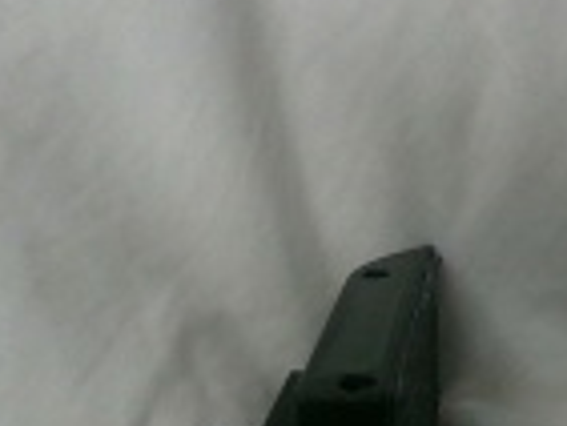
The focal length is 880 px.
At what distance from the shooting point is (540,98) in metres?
0.12

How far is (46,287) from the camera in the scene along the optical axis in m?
0.14

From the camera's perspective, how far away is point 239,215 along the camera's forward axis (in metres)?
0.14

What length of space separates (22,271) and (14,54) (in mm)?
37

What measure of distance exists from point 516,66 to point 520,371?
45mm

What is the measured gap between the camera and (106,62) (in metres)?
0.15

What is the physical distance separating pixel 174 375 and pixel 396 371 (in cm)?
6.2

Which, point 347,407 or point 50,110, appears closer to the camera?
point 347,407

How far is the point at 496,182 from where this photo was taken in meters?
0.12

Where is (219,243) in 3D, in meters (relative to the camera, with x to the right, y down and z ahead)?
(-0.009, 0.005, 0.137)

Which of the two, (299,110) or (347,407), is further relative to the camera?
(299,110)

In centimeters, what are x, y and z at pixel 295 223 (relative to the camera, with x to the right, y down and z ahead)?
(0.2, 0.2, 13.5)

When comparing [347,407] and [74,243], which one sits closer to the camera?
[347,407]

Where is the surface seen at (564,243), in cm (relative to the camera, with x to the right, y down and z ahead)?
(4.0, 0.4, 12.2)

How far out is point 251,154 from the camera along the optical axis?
0.14 metres

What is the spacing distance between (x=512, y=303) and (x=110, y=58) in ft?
0.24

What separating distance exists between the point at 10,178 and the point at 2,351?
0.03m

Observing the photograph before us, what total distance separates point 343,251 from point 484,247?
0.02 m

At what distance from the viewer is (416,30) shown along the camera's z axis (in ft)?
0.43

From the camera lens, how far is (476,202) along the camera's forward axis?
0.412ft

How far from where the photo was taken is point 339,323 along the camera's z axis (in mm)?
89
